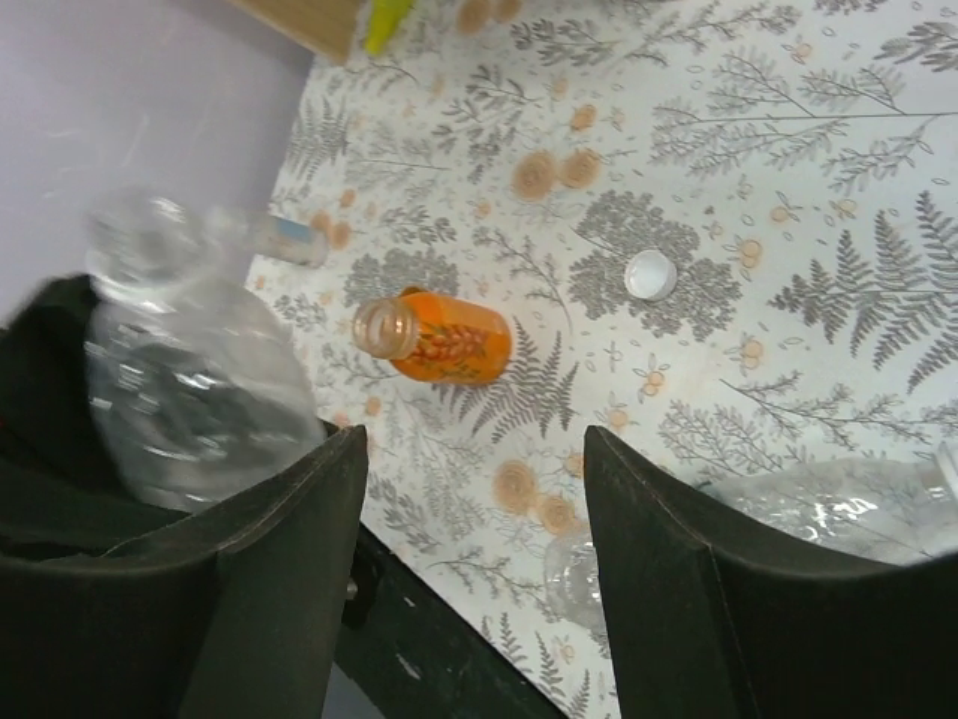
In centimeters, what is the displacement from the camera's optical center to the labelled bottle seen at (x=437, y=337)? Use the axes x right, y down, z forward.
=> [-2.8, -1.9, 39.3]
